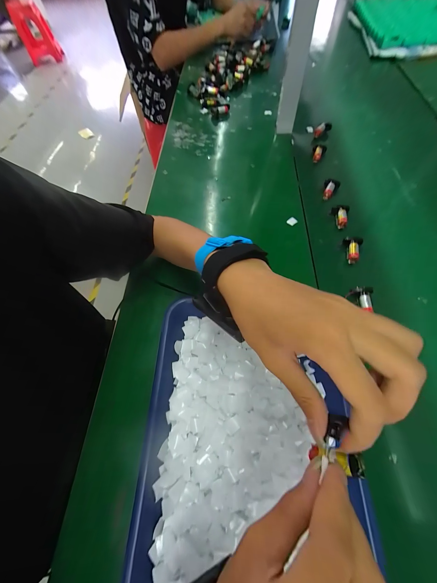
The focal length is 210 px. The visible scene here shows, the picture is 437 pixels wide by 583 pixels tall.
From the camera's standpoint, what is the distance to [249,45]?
829mm

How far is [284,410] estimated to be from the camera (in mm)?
282

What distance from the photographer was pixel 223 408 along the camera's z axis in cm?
28.2

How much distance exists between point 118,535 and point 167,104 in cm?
133.4

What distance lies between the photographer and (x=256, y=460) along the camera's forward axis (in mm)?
250

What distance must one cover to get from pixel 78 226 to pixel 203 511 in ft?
1.123

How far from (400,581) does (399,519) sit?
111 millimetres

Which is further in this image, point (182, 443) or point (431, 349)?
point (431, 349)

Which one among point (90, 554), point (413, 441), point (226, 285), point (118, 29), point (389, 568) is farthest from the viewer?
point (118, 29)

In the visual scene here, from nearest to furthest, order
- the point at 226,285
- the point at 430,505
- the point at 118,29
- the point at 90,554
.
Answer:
1. the point at 226,285
2. the point at 90,554
3. the point at 430,505
4. the point at 118,29

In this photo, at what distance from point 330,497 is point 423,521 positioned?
0.717 metres

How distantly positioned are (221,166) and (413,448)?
0.930 meters

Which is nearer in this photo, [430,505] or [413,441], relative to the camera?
[430,505]

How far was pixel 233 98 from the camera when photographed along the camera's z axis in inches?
26.78

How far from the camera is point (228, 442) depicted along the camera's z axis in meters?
0.264

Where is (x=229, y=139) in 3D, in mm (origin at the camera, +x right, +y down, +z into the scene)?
(30, -418, 581)

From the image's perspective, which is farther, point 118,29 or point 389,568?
point 118,29

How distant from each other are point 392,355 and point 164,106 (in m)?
1.268

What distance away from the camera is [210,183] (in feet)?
1.595

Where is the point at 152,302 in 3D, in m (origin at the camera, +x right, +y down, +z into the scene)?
(-0.116, 0.020, 0.373)

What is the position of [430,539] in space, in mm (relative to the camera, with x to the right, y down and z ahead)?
(475, 555, 474)

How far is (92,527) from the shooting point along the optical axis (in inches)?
10.95

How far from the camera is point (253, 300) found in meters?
0.162
